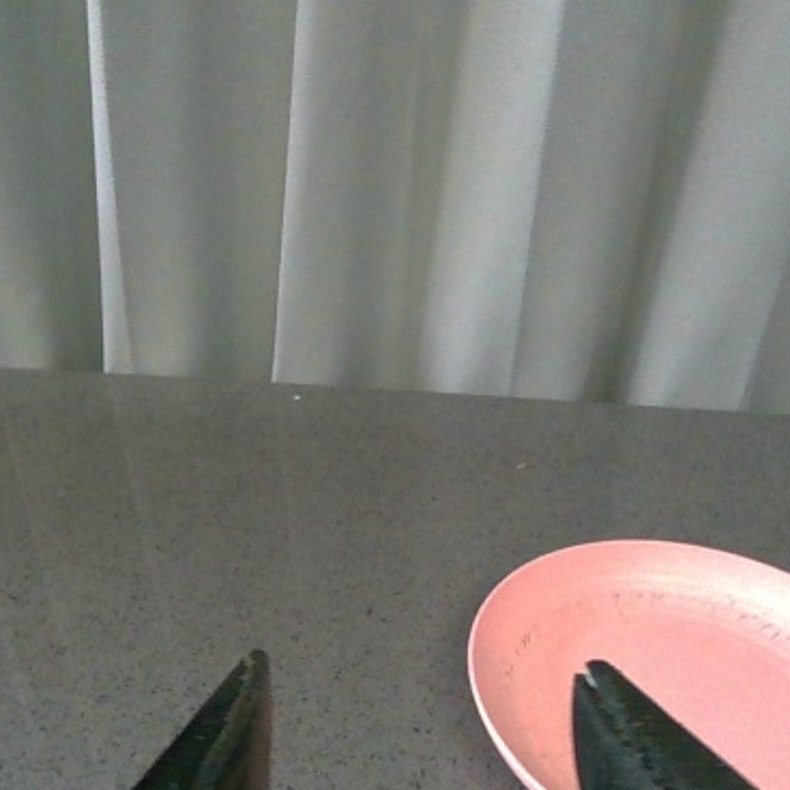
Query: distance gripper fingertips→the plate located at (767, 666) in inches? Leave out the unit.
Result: 16.0
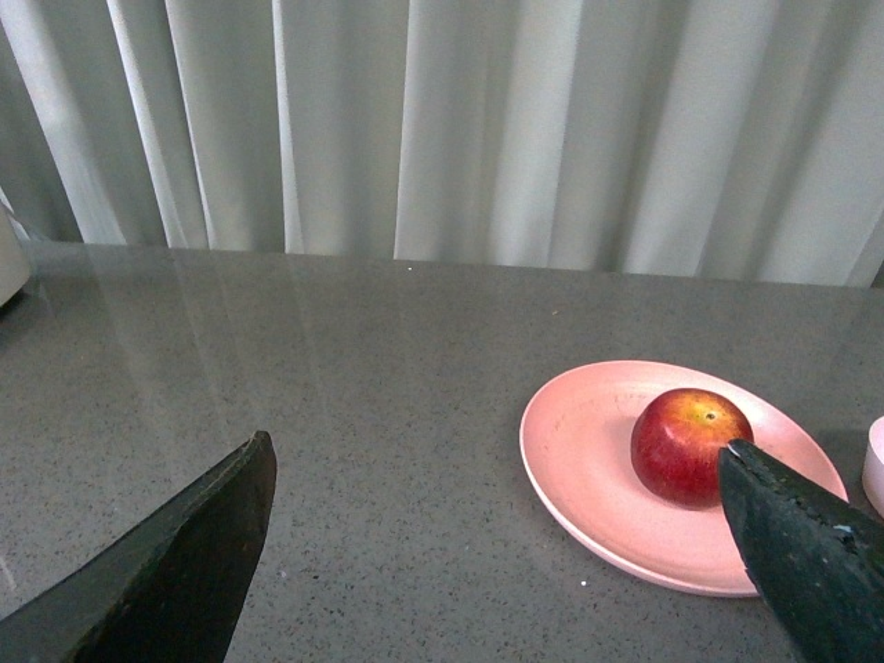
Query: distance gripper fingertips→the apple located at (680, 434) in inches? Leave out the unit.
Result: 11.9
